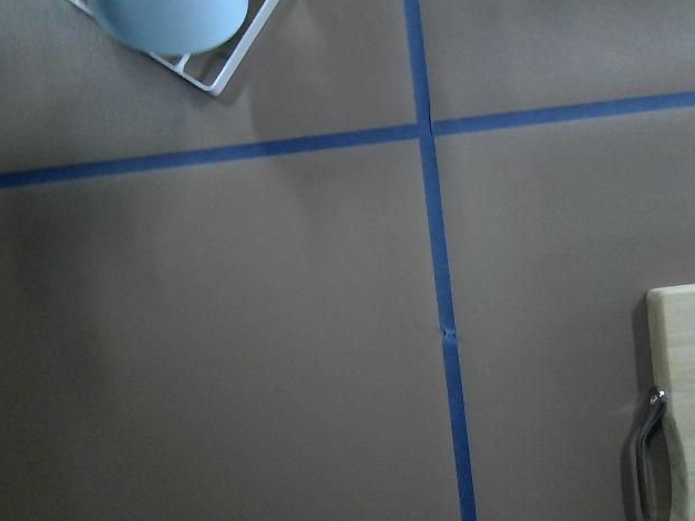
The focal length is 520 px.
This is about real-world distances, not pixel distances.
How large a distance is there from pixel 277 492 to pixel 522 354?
18.6 cm

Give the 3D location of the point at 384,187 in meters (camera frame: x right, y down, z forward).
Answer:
(0.024, -0.047, 0.337)

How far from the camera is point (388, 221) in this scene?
338mm

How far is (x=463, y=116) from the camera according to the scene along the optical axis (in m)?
0.335

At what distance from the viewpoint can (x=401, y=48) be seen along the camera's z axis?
1.100ft

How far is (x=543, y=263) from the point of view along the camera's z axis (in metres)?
0.335

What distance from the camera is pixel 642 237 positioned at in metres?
0.333

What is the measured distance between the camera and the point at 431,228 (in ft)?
1.105

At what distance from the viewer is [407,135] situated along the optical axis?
0.336 meters

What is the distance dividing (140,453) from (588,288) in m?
0.315

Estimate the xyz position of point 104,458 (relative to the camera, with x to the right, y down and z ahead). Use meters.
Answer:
(-0.163, 0.133, 0.345)

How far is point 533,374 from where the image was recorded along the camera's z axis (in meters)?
0.337

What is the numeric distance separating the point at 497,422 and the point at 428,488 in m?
0.063

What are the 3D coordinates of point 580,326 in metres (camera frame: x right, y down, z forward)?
(0.152, 0.043, 0.335)

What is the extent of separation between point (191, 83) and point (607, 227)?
0.287 m

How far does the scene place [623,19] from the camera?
0.331 m

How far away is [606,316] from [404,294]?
5.22 inches

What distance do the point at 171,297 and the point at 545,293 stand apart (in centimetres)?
24.6
